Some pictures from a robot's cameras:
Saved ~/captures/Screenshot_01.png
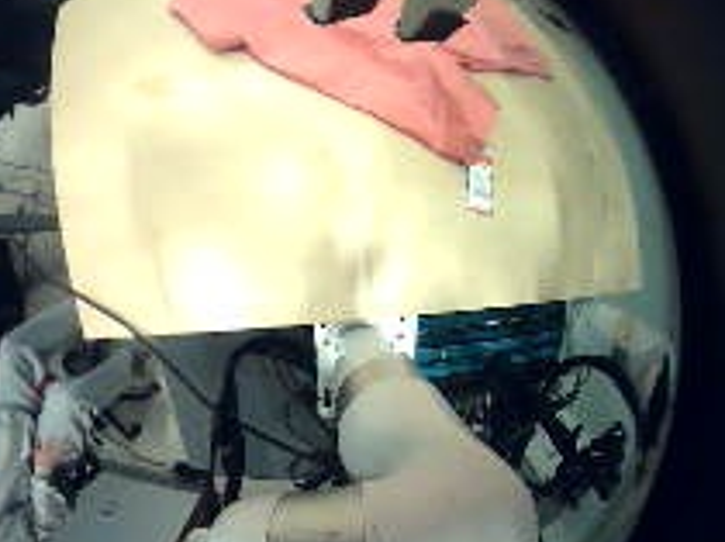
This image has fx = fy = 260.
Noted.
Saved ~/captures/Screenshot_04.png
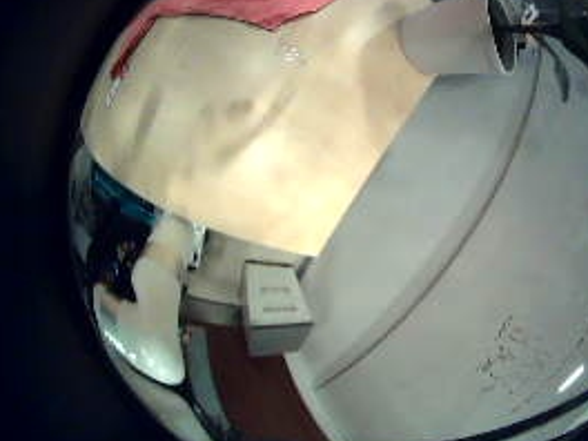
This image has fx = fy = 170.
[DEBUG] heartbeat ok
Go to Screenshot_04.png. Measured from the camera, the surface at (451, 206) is 47.1 centimetres away.
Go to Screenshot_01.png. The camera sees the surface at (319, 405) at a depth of 36.2 centimetres.
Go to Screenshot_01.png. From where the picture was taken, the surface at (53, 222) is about 62.3 centimetres away.
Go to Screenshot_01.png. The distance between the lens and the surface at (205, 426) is 44.6 centimetres.
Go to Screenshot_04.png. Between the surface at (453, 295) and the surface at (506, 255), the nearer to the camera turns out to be the surface at (506, 255).
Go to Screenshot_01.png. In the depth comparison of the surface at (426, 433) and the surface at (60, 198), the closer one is the surface at (426, 433).
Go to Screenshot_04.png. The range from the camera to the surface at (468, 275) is 36.1 centimetres.
